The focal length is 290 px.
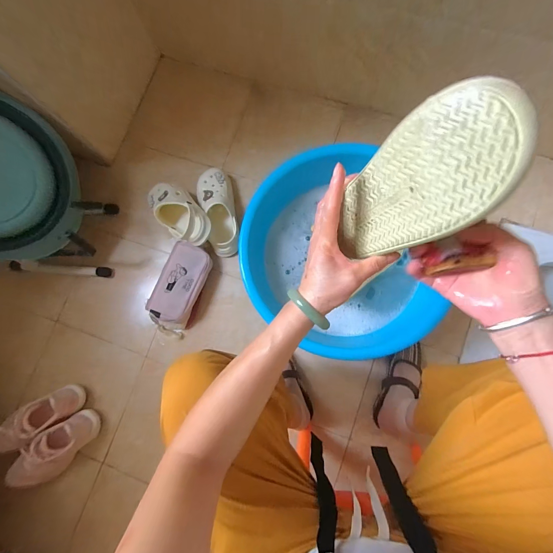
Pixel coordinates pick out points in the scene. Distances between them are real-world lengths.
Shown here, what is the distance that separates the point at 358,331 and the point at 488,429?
1.186ft

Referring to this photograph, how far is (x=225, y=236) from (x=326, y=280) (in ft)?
1.87

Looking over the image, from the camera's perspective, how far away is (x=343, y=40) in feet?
2.46

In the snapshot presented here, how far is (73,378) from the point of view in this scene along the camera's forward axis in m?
0.84

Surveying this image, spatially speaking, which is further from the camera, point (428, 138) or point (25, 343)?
point (25, 343)

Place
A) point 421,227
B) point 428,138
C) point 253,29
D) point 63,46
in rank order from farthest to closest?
1. point 253,29
2. point 63,46
3. point 421,227
4. point 428,138

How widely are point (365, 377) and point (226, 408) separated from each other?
567 mm

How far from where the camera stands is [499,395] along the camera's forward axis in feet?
1.35

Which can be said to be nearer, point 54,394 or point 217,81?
point 54,394

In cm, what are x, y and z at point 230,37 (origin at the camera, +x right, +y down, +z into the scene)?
(-13.0, -67.2, 82.4)

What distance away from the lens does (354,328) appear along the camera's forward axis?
2.455ft

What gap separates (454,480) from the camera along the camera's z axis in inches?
15.79

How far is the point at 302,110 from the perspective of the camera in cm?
92.9

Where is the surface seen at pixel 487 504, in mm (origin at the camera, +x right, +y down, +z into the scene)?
(269, 291, 373)

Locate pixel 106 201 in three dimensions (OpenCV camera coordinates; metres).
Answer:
(-0.537, -0.238, 0.925)

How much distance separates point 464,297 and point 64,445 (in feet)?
3.06

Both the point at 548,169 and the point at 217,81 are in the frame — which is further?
the point at 217,81

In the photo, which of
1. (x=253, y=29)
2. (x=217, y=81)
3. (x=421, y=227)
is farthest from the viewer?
(x=217, y=81)

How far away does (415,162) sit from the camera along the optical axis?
246 millimetres

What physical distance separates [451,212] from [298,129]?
807 millimetres

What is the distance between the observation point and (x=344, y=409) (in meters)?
0.78

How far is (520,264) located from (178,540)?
380 millimetres

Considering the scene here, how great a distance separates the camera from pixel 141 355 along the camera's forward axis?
85.4cm
